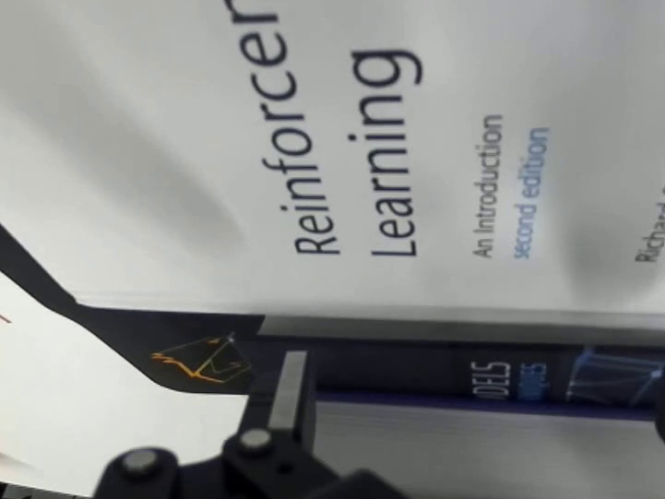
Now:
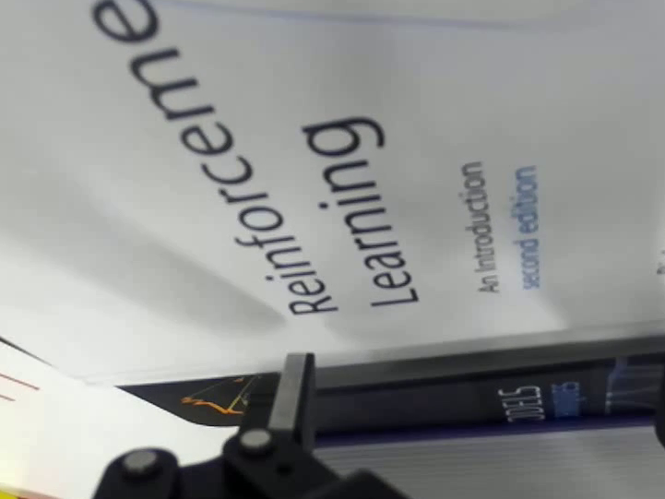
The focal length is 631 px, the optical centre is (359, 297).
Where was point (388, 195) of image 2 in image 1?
[413, 136]
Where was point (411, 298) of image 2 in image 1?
[410, 251]
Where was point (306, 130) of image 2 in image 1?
[355, 55]
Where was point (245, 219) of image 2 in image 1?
[277, 139]
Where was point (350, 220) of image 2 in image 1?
[373, 157]
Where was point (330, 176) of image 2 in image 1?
[365, 107]
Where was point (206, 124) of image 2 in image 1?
[266, 32]
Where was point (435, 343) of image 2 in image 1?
[422, 305]
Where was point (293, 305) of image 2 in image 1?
[299, 242]
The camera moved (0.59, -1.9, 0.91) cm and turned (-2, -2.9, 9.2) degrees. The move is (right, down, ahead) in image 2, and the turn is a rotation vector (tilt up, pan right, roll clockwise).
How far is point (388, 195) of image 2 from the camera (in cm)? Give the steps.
Same point in image 1: (413, 136)
Lens distortion: small
With the camera's turn undone = (413, 136) rotated by (2, 2.9, -9.2) degrees = (417, 102)
Parallax in y = 102 − 195 = -93 px
Pixels from centre = 102 − 297 = -195 px
Depth = (focal length × move down − pixels from centre × move ahead) ÷ parallax = (631 × (-1.9) − (-195) × 0.91) ÷ (-93) = (-1198.9 − (-177.45)) ÷ (-93) = -1021.45 ÷ (-93) = 11.0 cm
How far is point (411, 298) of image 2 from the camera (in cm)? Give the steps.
Same point in image 1: (410, 251)
Lens distortion: small
With the camera's turn undone = (410, 251) rotated by (2, 2.9, -9.2) degrees = (433, 218)
Parallax in y = 218 − 298 = -80 px
Pixels from centre = 218 − 297 = -79 px
Depth = (focal length × move down − pixels from centre × move ahead) ÷ parallax = (631 × (-1.9) − (-79) × 0.91) ÷ (-80) = (-1198.9 − (-71.89)) ÷ (-80) = -1127.01 ÷ (-80) = 14.1 cm
